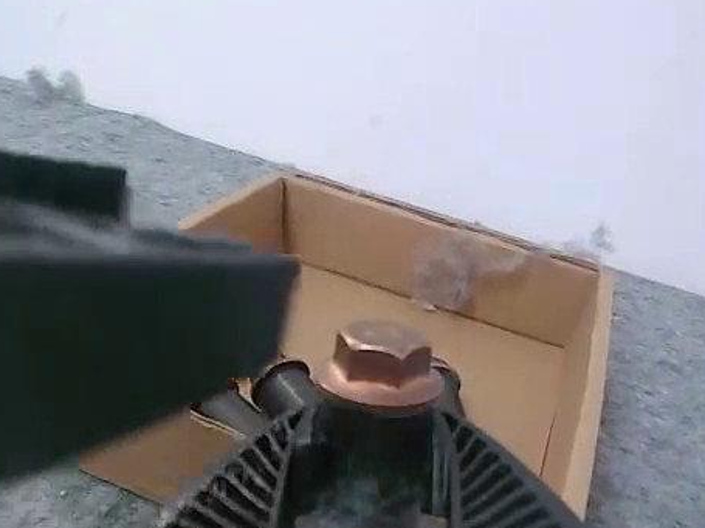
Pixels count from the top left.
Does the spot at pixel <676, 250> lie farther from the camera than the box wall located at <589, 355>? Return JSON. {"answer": true}
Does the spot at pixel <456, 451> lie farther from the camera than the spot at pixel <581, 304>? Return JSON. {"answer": false}
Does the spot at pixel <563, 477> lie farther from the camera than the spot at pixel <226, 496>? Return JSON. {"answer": true}
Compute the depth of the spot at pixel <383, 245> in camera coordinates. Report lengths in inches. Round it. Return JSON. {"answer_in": 12}
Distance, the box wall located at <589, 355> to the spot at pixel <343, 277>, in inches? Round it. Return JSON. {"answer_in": 5}
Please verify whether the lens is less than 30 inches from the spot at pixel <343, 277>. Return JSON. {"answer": true}
